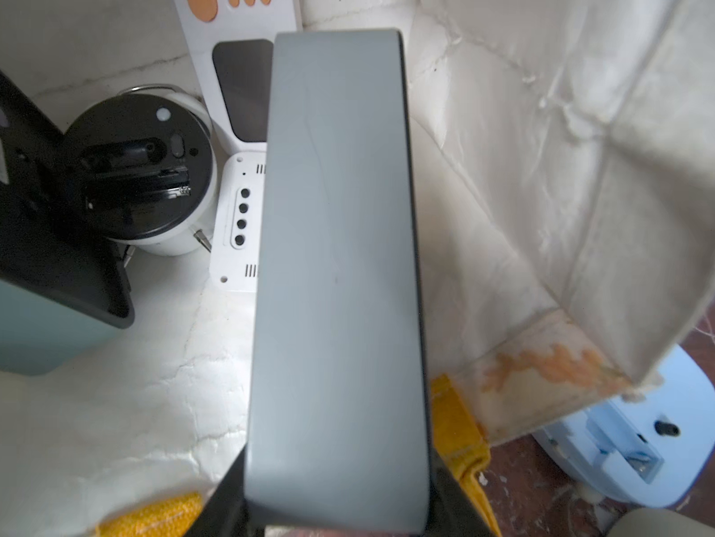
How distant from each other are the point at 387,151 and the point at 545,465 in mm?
210

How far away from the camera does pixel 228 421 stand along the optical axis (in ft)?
0.555

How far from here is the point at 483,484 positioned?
0.607 feet

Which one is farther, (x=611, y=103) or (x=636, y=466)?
(x=636, y=466)

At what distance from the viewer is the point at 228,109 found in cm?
18.0

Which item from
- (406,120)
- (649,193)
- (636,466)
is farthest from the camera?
(636,466)

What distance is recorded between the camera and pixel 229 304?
0.619 feet

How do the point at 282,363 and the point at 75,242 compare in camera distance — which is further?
the point at 75,242

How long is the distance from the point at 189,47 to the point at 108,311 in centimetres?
13.6

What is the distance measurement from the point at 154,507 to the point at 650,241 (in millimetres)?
212

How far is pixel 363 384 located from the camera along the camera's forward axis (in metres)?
0.069

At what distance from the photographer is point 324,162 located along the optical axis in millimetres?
83

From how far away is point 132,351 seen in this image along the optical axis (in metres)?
0.168

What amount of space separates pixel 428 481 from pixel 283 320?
46 mm

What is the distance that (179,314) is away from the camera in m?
0.181

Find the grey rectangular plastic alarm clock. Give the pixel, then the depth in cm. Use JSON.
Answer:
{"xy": [337, 279], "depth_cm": 7.5}

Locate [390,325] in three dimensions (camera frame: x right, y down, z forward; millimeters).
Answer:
(8, 13, 73)

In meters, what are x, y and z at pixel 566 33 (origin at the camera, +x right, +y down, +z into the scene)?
(0.051, -0.054, 0.078)
